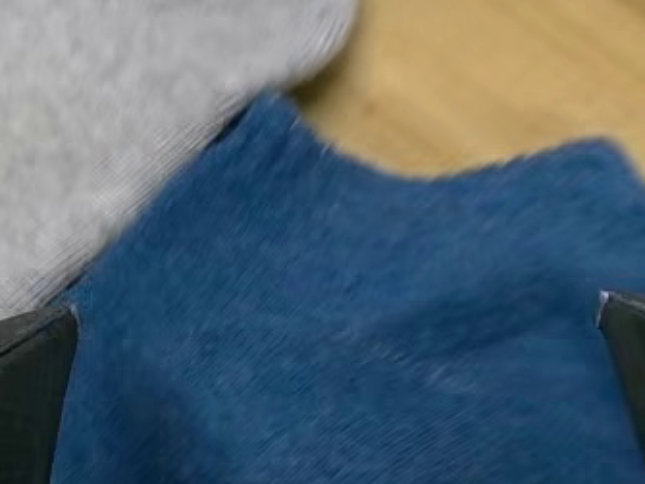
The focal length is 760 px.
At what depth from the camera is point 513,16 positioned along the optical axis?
18.1 centimetres

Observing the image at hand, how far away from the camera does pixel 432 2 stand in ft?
0.59

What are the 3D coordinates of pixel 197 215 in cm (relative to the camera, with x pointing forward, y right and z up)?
(14.6, -2.5, 0.5)

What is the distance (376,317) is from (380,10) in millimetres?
78

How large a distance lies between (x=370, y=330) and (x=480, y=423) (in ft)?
0.08

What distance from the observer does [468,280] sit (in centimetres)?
14.6

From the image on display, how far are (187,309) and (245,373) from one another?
0.02m

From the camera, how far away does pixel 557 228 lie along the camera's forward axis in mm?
152

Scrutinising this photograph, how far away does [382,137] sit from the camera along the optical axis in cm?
16.4

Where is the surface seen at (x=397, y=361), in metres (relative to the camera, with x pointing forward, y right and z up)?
(0.137, 0.013, -0.022)

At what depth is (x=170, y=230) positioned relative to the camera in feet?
0.47

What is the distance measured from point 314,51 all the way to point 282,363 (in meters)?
0.07

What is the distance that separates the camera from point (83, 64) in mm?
165

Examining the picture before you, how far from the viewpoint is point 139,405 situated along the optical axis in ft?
0.43

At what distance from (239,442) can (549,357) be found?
58 mm

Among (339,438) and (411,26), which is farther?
(411,26)

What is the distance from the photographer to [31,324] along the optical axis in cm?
8.6

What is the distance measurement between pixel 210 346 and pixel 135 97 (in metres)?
0.06

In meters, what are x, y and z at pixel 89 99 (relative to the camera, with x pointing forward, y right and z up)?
(0.161, -0.051, 0.031)
